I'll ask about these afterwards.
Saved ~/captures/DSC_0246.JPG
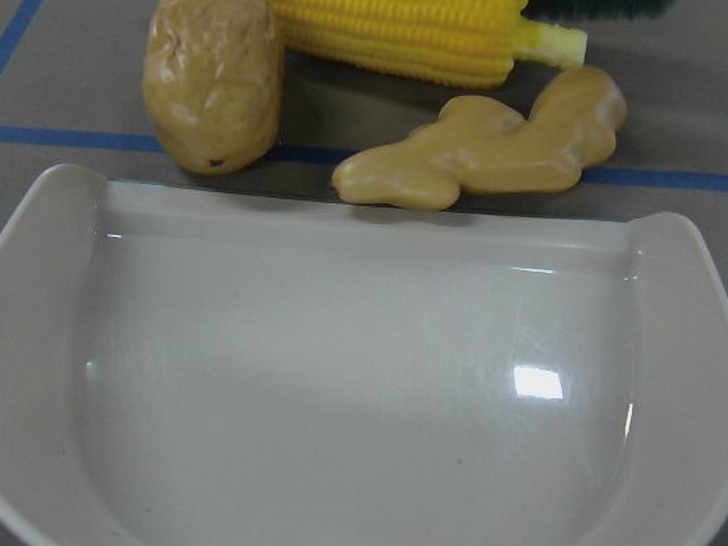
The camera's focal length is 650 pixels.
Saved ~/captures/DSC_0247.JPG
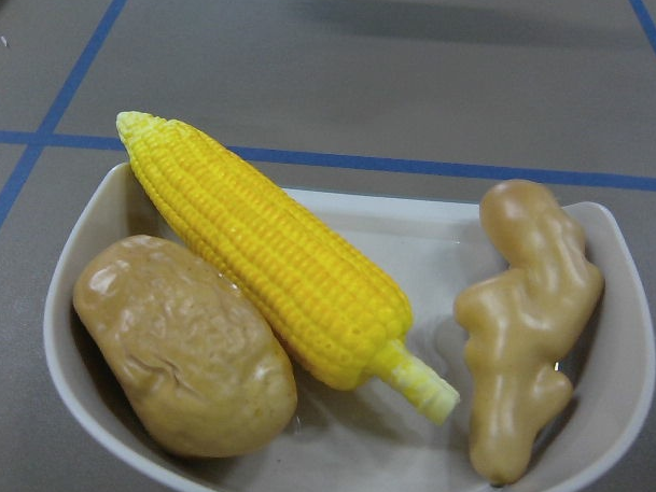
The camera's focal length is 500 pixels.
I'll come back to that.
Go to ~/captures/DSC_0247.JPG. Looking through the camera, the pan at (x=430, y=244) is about 25.2cm away.
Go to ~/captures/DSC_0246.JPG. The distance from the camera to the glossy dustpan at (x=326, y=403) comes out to 21.8cm.
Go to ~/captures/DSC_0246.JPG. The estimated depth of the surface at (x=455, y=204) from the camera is 27.3cm.
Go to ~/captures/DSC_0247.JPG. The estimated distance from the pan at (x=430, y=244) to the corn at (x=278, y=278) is 9.7cm.
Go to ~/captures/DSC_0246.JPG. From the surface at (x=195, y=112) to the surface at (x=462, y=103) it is 10.9cm.
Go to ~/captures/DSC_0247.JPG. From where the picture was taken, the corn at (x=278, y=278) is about 18.6cm away.
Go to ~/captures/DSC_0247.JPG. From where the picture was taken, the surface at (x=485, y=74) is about 33.4cm away.
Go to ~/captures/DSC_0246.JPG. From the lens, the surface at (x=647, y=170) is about 29.0cm away.
